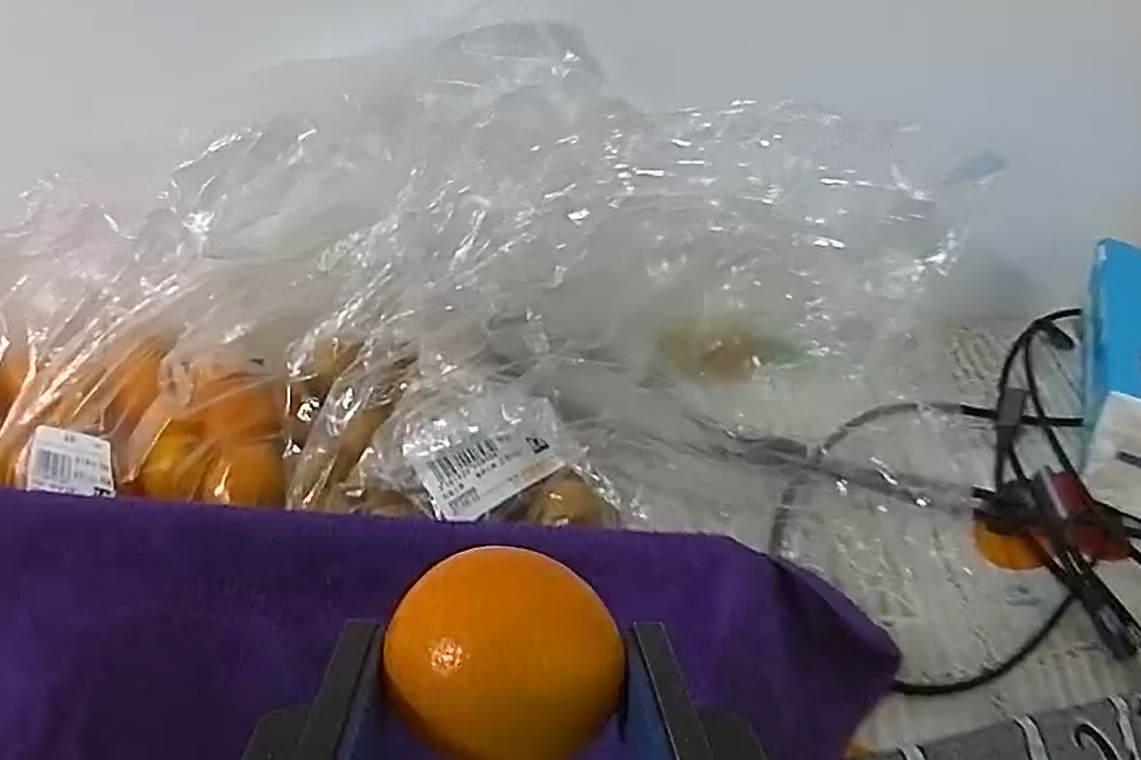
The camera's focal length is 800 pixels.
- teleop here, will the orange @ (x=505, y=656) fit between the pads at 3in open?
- Yep
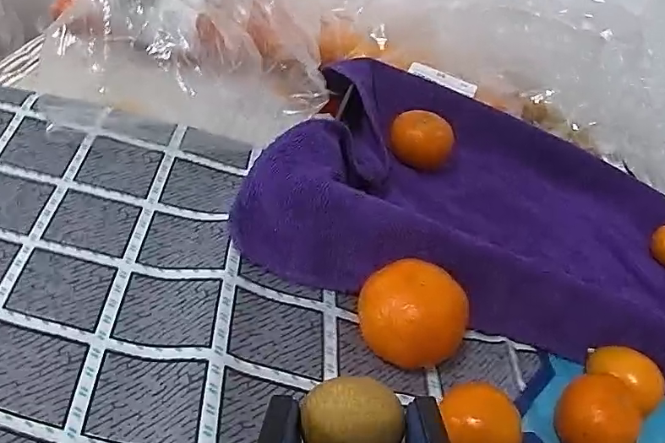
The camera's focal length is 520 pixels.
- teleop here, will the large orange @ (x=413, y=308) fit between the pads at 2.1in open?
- Yep
